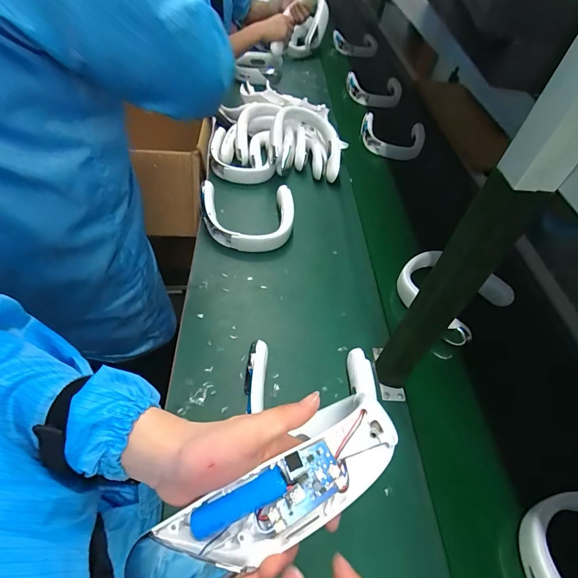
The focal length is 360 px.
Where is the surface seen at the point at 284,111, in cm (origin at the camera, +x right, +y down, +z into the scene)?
(-1.3, -50.2, 102.6)

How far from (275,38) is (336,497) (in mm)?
1456

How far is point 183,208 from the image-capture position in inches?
35.89

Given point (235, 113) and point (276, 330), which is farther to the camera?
point (235, 113)

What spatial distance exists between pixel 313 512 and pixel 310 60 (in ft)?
5.319

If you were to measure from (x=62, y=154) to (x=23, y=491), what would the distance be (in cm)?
39.3

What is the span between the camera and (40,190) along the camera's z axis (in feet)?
1.488

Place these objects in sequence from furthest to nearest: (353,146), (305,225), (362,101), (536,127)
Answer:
(362,101), (353,146), (305,225), (536,127)

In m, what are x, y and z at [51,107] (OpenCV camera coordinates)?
(-0.263, -0.201, 0.400)

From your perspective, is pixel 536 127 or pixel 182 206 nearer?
pixel 536 127

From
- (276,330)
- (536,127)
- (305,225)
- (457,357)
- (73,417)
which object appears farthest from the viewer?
(305,225)

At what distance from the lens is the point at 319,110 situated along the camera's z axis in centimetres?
114.5

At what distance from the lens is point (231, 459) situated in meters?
0.216

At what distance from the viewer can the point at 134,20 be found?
0.358m

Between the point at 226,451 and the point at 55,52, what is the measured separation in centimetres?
40.0

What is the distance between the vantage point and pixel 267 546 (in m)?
0.228

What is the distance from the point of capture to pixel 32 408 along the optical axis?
24.9 centimetres

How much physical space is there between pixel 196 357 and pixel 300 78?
1315mm

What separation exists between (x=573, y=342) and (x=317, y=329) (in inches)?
18.22

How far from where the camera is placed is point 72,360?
284 millimetres

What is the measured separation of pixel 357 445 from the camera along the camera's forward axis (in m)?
0.262

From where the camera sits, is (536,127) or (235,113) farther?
(235,113)

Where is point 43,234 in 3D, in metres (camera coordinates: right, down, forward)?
(-0.327, -0.073, 0.483)
